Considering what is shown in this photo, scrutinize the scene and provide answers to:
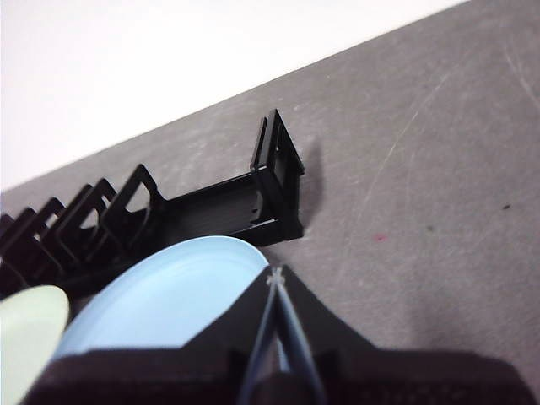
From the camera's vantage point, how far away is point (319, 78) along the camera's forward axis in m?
0.656

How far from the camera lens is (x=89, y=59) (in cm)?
77.0

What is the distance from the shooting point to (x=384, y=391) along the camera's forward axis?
53 mm

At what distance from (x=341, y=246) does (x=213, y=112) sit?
0.521 m

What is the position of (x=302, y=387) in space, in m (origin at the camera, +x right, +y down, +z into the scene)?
(0.006, 0.040, 0.083)

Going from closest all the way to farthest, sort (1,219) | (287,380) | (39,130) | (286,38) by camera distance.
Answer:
1. (287,380)
2. (1,219)
3. (286,38)
4. (39,130)

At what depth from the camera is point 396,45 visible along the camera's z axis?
62.4cm

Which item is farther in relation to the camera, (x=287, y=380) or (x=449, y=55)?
(x=449, y=55)

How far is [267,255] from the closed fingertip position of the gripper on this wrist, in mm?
207

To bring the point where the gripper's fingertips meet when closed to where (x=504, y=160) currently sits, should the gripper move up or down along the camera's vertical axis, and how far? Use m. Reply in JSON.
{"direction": "up", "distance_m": 0.058}

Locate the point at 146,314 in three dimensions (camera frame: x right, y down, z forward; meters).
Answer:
(-0.111, 0.096, 0.324)

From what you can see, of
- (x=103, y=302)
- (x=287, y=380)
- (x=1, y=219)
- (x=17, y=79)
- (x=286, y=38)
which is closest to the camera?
(x=287, y=380)

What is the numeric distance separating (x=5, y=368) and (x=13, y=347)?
1.11 inches

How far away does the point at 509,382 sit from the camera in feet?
0.174

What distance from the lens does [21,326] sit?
0.408 meters

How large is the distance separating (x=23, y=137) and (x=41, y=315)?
25.16 inches

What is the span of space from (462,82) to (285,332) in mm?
429

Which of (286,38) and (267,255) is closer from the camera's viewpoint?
(267,255)

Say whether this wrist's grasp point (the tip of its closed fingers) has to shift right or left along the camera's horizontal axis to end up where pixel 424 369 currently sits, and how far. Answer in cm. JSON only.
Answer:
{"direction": "right", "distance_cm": 2.1}

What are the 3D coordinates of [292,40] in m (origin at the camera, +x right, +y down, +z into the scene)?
(0.030, -0.307, 0.726)

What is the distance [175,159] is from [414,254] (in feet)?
1.516

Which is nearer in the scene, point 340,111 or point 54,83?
point 340,111

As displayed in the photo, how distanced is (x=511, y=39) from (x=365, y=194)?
1.016 feet

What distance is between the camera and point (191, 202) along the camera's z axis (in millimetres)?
459

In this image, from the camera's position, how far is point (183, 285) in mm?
333

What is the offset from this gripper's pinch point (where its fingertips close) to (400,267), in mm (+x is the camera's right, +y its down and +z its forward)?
(87, 21, 134)

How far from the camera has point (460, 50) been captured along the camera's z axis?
0.505 metres
